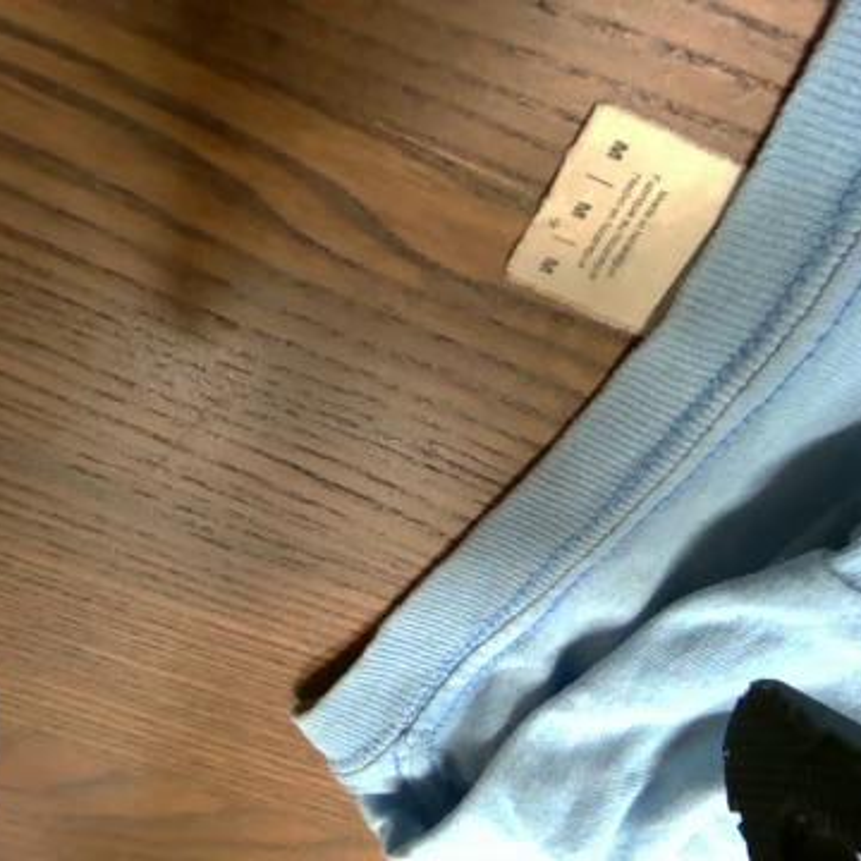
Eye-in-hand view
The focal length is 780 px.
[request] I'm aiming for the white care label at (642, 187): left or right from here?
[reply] To bring the tool in line with the white care label at (642, 187), nudge it right.
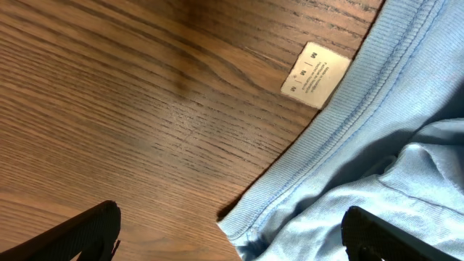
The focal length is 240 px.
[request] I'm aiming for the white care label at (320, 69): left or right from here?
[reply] To bring the tool in line with the white care label at (320, 69), nudge it right.
